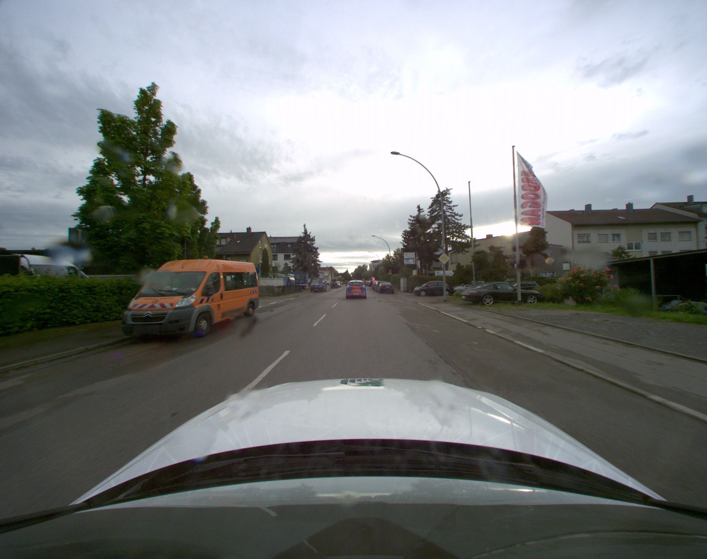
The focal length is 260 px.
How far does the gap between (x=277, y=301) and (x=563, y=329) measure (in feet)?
64.3

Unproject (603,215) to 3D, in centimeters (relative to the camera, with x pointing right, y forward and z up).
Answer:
(3769, 4068, 943)

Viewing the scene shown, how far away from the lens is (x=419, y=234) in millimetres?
33169

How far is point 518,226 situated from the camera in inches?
522

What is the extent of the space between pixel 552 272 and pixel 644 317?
29.4 meters

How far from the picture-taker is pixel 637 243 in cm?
3915

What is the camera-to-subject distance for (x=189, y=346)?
22.6 feet

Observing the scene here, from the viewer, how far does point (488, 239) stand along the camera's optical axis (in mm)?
34107

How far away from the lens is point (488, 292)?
14.2 metres

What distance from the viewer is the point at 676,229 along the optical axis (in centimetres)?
3821

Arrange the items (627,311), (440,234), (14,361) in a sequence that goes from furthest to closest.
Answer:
(440,234)
(627,311)
(14,361)

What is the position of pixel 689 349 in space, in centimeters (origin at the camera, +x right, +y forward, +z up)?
(647, 516, -138)

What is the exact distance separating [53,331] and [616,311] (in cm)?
1980

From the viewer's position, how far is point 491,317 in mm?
10285

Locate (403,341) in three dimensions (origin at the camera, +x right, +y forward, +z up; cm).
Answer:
(112, 663, -157)

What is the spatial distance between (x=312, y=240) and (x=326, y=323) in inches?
1743

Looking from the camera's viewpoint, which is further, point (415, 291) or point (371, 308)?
point (415, 291)

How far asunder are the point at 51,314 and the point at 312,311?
897cm

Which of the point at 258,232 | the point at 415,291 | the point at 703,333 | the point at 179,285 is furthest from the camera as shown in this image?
the point at 258,232

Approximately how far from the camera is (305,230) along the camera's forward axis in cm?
5242

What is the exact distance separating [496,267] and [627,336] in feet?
39.1

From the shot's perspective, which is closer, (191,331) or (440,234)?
(191,331)

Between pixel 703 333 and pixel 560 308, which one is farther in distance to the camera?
pixel 560 308
